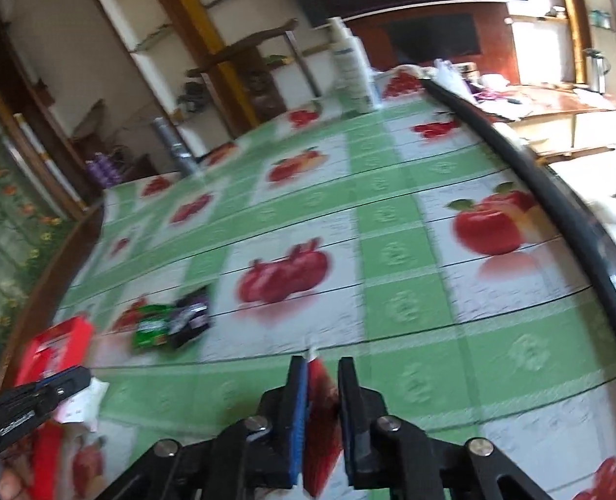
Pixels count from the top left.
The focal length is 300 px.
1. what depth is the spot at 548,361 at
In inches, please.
Approximately 4.5 in.
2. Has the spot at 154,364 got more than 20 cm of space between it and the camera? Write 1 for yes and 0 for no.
1
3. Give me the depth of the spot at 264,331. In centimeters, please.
Approximately 21.4 cm.
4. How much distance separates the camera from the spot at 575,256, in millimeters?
Approximately 145 mm.
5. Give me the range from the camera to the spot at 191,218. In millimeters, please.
Approximately 427 mm.
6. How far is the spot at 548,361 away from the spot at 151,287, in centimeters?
Approximately 39.4 cm.
